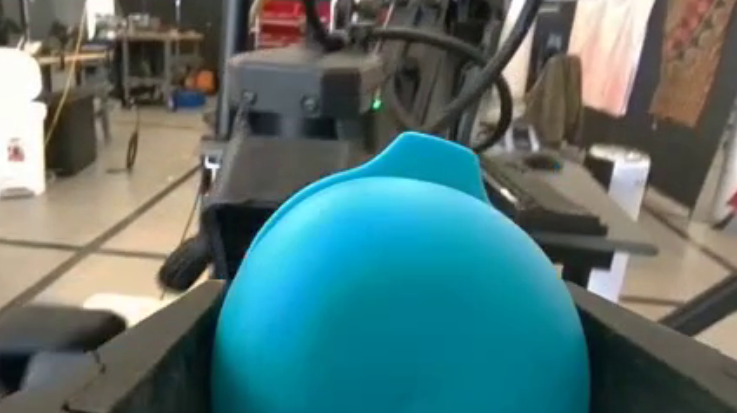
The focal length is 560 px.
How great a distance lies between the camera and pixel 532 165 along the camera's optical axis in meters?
1.30

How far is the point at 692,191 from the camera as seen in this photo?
393.5 cm

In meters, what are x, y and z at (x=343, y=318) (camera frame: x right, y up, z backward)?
(-0.003, -0.015, -0.075)

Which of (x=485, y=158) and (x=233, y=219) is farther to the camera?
(x=485, y=158)

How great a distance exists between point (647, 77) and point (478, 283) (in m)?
4.64

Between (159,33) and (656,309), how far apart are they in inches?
182.07

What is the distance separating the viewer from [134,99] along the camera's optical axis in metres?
5.42

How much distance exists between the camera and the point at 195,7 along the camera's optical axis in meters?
5.33

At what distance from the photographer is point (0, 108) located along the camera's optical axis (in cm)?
338.8

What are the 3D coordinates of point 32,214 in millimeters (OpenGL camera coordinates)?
(-2054, -47, -3317)

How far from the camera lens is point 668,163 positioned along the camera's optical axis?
4056mm

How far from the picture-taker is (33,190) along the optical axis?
3.64 m

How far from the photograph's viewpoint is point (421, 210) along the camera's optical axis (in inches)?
3.26

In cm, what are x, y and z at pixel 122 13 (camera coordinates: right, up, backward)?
(-225.8, 177.8, -503.8)

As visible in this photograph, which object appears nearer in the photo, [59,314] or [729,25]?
[59,314]

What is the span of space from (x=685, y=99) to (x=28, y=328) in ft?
14.67

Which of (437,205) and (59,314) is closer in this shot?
(437,205)

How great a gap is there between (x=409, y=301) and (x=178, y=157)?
196.08 inches

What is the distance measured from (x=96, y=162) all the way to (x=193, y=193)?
1.16 metres

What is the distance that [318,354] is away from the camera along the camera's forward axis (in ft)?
0.24

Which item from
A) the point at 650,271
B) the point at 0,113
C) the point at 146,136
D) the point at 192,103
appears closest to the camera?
the point at 650,271

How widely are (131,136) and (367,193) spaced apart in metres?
5.53

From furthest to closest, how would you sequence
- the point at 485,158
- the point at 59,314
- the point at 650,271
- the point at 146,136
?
the point at 146,136 → the point at 650,271 → the point at 485,158 → the point at 59,314
